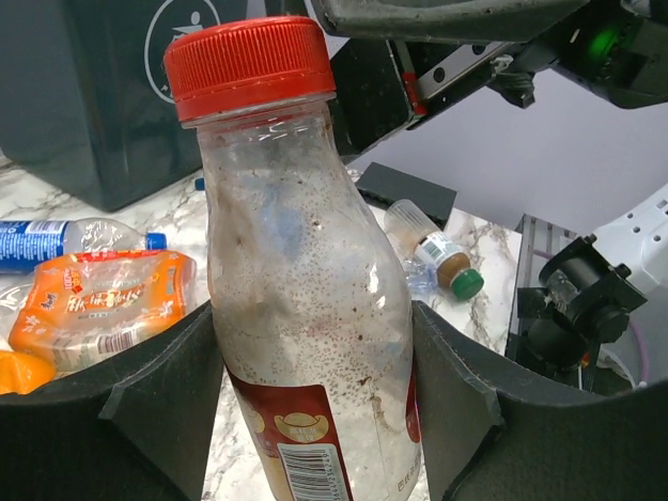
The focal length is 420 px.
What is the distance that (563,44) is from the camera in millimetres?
224

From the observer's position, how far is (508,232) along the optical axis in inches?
27.57

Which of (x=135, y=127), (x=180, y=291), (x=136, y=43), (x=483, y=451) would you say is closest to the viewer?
(x=483, y=451)

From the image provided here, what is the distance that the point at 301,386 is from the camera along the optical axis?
107 mm

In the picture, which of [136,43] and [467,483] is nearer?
[467,483]

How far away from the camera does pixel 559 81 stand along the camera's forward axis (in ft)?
1.97

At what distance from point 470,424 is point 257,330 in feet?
0.18

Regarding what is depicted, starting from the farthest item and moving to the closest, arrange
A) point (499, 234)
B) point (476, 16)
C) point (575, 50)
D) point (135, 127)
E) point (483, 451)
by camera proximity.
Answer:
point (499, 234), point (135, 127), point (575, 50), point (476, 16), point (483, 451)

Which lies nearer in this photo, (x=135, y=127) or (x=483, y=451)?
(x=483, y=451)

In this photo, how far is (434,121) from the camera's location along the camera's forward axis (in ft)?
2.30

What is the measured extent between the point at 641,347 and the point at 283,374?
0.60 meters

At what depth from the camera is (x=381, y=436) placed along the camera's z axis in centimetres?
11.9

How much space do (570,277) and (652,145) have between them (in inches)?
13.54

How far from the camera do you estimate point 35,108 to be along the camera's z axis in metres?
0.48

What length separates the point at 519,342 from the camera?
1.624 feet

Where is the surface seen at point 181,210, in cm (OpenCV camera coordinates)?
(-21.2, -5.5, 58.2)

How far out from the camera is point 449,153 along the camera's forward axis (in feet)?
2.37

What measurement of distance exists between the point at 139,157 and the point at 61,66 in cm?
13.4

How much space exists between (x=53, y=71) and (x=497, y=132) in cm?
60.2

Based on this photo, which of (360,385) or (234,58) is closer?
(234,58)

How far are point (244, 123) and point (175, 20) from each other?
472 mm

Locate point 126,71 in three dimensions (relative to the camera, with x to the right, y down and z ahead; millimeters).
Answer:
(-225, -194, 454)

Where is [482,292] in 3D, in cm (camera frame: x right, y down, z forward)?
(20.3, 5.7, 56.9)
